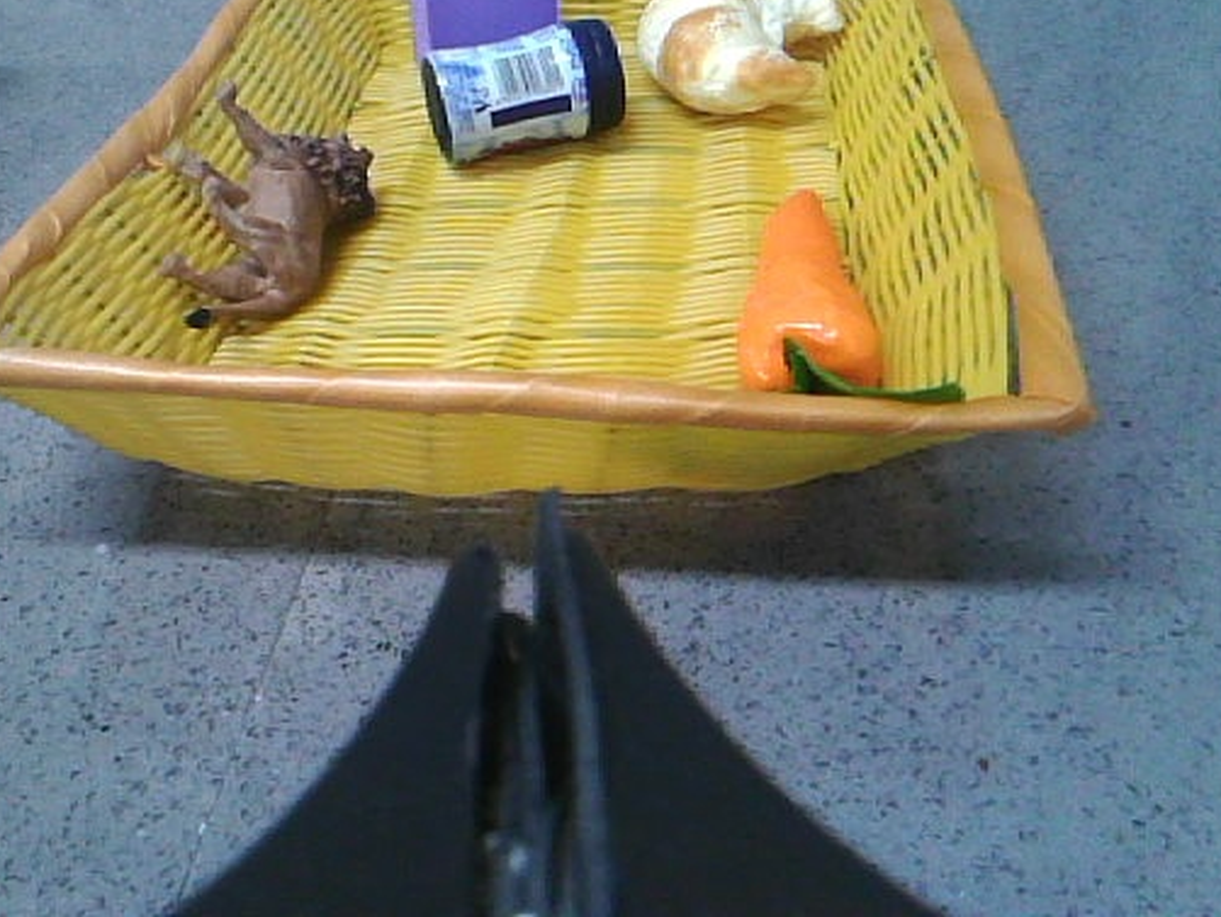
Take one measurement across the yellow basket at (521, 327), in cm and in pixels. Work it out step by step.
Actual span ≈ 30.0 cm
Edges: (44, 205), (1024, 184)
Span in the image = √((1024 - 44)² + (205 - 184)²) = 980 px
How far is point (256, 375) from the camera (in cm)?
29.4
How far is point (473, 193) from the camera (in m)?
0.49
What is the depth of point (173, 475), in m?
0.37
